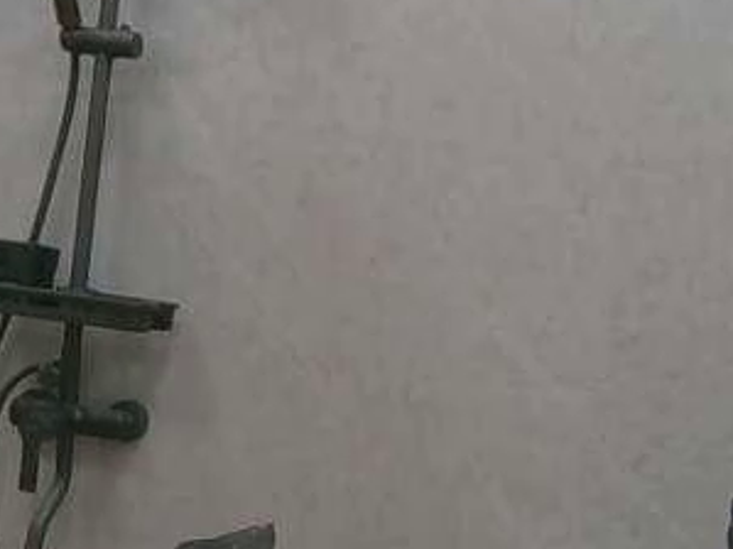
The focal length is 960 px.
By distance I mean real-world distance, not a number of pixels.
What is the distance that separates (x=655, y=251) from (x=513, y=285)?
0.646 ft

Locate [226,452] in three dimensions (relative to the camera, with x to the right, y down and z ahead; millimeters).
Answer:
(-198, 256, 1393)

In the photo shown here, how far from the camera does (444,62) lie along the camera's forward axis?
132.9cm

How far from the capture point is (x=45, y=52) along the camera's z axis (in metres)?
1.456

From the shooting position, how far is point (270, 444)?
1.379 meters

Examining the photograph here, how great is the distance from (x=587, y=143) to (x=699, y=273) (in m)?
0.231

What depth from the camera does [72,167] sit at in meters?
1.446

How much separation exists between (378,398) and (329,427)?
83 millimetres

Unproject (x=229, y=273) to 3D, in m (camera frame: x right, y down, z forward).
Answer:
(-0.192, -0.001, 1.394)

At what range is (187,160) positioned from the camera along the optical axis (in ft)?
4.623

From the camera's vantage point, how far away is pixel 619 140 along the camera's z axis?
1276mm

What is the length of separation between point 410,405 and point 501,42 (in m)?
0.514

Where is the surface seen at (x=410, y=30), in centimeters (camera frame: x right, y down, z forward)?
(6.3, -33.5, 134.0)

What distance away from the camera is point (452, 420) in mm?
1323

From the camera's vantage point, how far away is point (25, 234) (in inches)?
57.59

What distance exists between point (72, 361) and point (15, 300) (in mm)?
121

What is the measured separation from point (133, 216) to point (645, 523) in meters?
0.844

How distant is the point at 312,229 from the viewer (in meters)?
1.368
